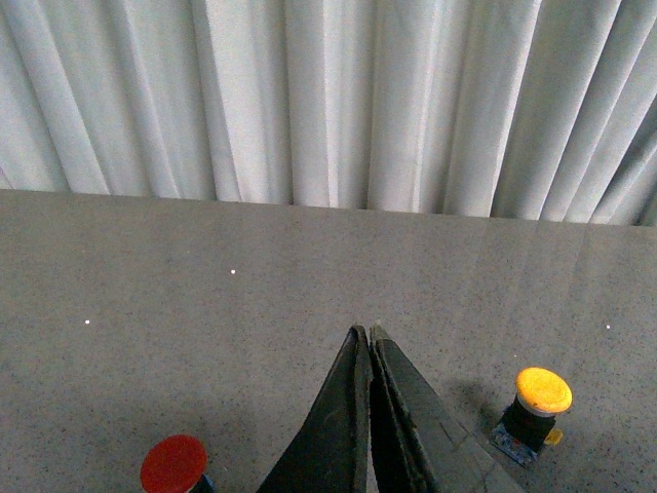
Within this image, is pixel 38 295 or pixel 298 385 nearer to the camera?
pixel 298 385

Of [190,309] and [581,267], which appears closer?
[190,309]

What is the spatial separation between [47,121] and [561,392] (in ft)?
2.551

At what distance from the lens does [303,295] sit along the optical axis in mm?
499

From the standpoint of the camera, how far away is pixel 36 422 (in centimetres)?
34.0

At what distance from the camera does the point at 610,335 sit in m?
0.446

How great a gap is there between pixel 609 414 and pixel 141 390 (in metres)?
0.418

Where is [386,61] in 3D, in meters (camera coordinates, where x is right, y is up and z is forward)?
(0.082, 0.269, 0.573)

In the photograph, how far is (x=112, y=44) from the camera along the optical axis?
59.1cm

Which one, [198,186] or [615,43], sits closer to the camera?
[615,43]

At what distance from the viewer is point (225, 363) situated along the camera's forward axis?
0.401 m

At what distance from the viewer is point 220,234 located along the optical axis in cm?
63.1

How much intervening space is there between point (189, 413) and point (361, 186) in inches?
18.80

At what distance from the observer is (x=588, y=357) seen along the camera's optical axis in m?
0.416

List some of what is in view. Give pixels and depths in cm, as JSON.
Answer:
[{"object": "red button cap", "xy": [171, 463], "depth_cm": 23.1}]

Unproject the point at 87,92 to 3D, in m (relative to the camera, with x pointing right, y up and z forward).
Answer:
(-0.374, 0.248, 0.631)

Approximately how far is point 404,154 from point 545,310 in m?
0.304

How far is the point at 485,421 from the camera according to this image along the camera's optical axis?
13.72 inches
